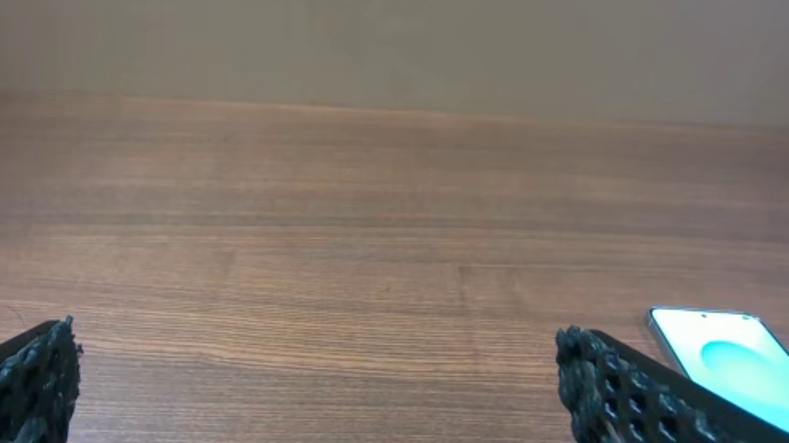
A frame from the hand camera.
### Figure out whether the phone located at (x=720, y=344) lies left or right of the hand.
right

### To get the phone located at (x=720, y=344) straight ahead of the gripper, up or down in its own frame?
down

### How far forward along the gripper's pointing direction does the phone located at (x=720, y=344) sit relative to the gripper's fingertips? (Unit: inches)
~6.6 inches

